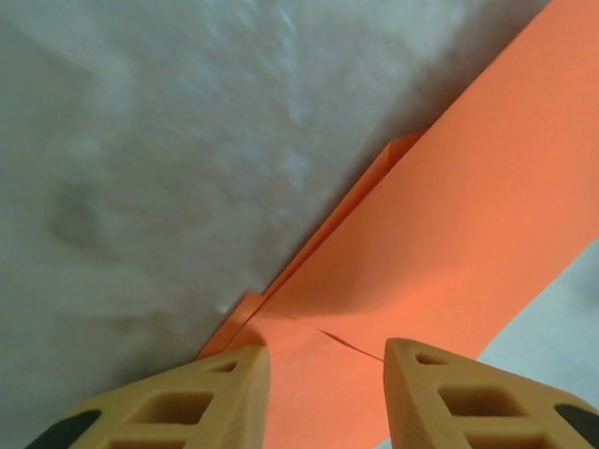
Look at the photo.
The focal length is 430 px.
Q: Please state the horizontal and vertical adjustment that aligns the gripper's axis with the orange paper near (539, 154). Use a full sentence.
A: In the plane normal to the approach direction, the tool must move to align with the orange paper near (539, 154) by 2.2 inches right and 1.4 inches up.
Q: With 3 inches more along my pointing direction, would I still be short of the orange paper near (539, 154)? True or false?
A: False.
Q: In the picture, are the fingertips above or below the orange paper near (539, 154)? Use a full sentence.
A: The fingertips appear below the orange paper near (539, 154) in the picture.
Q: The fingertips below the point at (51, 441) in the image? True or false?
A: False.
